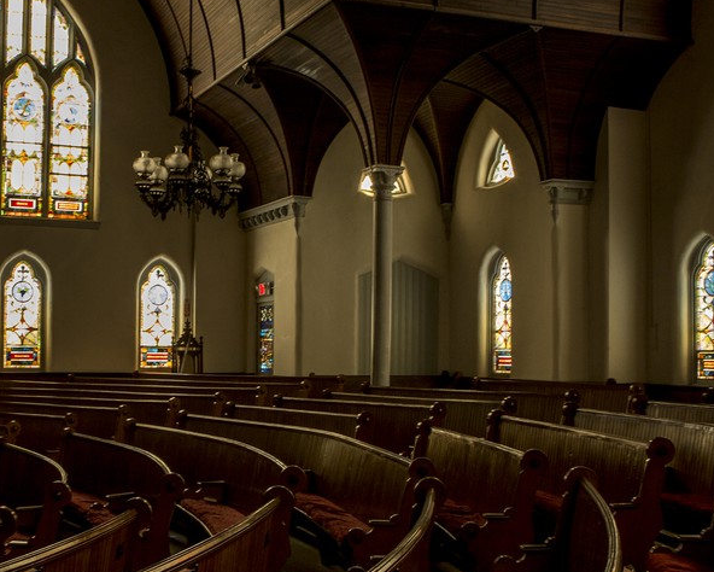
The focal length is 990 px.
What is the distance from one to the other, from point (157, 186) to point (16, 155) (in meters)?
6.56

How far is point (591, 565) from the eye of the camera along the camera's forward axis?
3.64 m

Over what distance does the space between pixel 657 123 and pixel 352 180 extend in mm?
5975

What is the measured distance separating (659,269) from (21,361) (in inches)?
440

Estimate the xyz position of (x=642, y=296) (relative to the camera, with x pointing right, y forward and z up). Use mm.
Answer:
(4260, 15125, -159)

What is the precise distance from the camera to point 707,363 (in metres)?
14.1

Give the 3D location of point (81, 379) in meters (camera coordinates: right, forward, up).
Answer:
(-4.41, 15.62, -1.49)

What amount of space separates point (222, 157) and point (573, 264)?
600 cm

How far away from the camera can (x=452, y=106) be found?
734 inches

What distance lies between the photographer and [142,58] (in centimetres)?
1895

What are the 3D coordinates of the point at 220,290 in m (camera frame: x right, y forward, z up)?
(-2.71, 19.51, -0.08)

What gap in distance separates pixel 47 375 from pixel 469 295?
26.0ft

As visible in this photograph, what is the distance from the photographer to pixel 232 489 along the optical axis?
20.1 feet

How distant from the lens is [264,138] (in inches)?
716

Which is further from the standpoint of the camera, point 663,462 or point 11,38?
point 11,38

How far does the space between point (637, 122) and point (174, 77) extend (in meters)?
8.67

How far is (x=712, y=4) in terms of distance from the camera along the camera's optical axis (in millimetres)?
13899

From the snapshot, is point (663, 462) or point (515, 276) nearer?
point (663, 462)

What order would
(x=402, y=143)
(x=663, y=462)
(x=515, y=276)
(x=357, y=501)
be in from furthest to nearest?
1. (x=515, y=276)
2. (x=402, y=143)
3. (x=357, y=501)
4. (x=663, y=462)

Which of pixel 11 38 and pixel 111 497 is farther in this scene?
pixel 11 38

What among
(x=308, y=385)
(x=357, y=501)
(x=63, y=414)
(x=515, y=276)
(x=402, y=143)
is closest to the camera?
(x=357, y=501)

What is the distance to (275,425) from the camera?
7198mm

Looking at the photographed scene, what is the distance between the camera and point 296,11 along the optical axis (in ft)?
44.1
